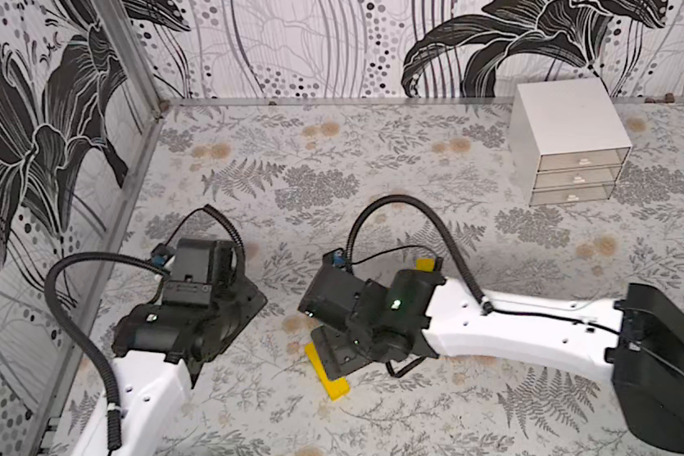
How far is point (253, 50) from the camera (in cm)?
118.1
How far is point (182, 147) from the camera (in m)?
1.161
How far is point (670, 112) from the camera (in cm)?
122.0
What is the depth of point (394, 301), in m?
0.601
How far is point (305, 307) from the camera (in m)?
0.648
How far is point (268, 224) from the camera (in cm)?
104.9
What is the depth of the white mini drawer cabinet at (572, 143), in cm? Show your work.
Real size ~ 21.7 cm
Edges: (569, 82), (575, 204)
Apparent size = sqrt((575 - 569)**2 + (204 - 82)**2) = 122 px
Focal length ~ 600 px
Distance = focal length * real size / apparent size = 600 * 21.7 / 122 = 106.7 cm
